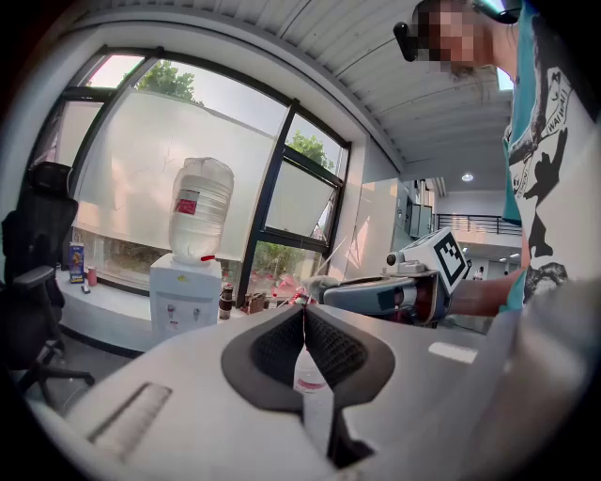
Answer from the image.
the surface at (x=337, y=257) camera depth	1.57 meters.
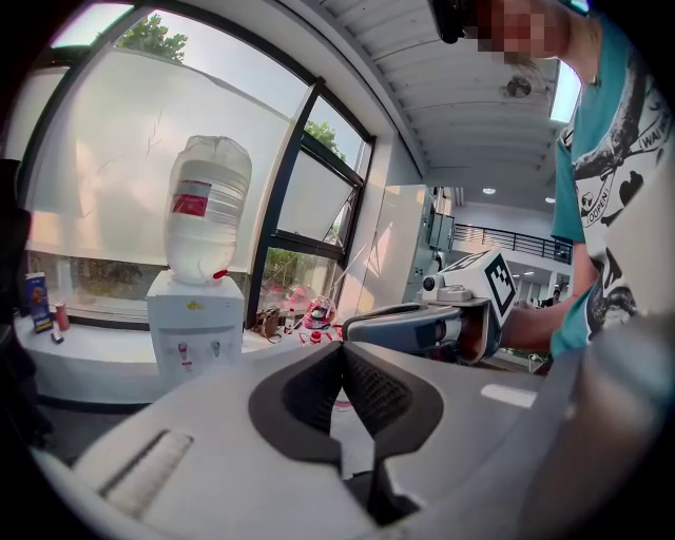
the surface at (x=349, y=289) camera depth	1.65 meters.
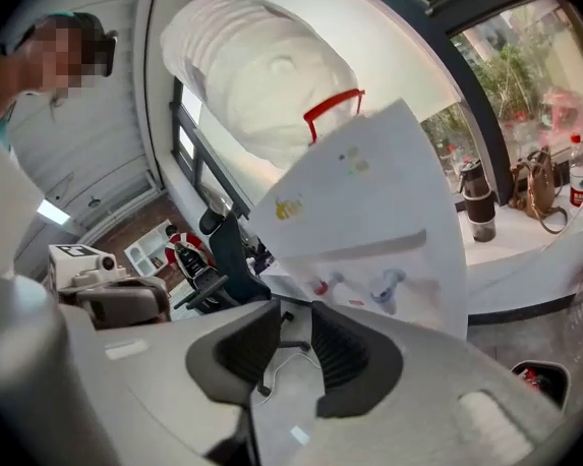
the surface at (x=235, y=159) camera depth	1.25 meters.
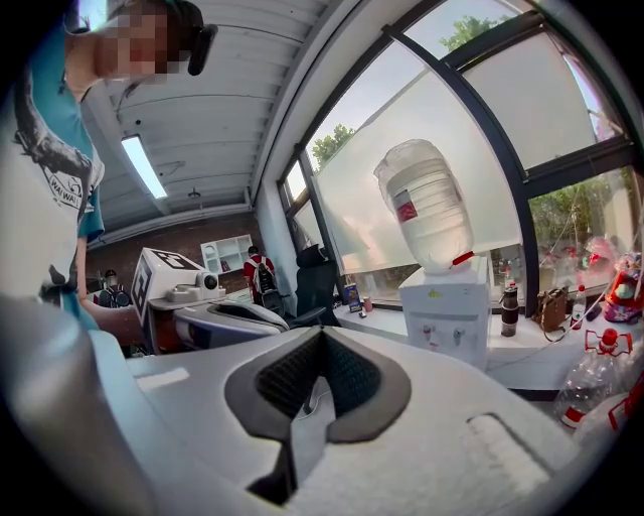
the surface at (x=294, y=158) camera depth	2.05 meters.
